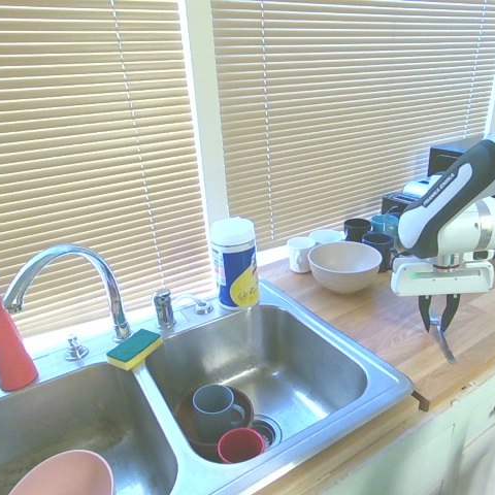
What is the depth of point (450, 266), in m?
0.799
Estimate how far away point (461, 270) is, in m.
0.818
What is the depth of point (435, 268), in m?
0.810
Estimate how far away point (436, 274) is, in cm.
82.4
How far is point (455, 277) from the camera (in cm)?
82.2
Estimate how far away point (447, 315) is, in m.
0.867
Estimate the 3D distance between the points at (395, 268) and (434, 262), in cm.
7.5
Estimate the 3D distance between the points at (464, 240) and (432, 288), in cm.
19.2
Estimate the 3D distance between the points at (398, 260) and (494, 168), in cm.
33.7
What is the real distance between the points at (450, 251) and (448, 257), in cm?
11.1
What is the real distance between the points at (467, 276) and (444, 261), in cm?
7.8
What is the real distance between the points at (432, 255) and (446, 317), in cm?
26.0
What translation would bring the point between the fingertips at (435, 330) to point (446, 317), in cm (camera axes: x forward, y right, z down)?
-1.5, 1.6, -3.2
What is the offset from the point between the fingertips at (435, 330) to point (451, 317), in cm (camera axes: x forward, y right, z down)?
-2.6, 2.1, -3.4
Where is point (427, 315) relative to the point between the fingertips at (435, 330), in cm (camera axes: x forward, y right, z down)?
-2.5, -2.9, -3.8
